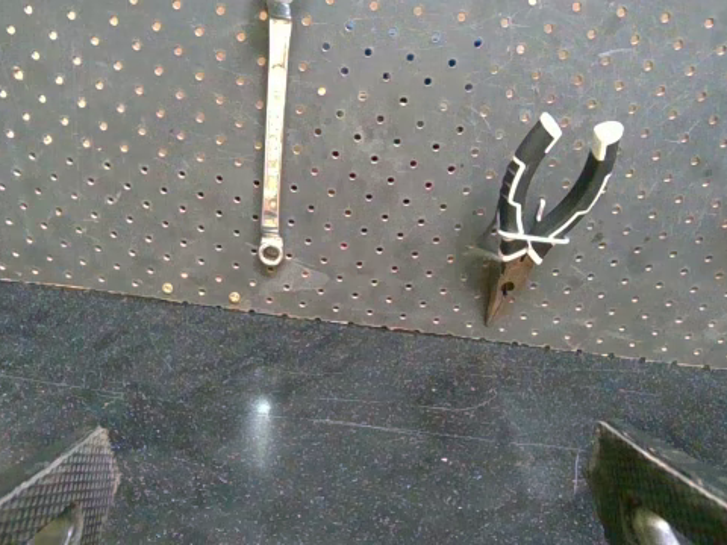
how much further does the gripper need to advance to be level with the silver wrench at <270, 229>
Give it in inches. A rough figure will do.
Estimated 10 inches.

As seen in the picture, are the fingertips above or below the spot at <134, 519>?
The fingertips appear above the spot at <134, 519> in the picture.

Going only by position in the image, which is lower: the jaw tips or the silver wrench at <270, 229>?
In the image, the jaw tips appear lower than the silver wrench at <270, 229>.

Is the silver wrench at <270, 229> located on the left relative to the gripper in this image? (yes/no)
yes

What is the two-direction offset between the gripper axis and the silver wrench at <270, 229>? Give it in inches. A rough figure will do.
The gripper should go 3 inches to the left and 2 inches down.

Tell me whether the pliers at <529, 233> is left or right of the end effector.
It's right for the pliers at <529, 233>.

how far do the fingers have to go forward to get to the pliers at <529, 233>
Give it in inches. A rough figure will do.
Something like 9 inches.

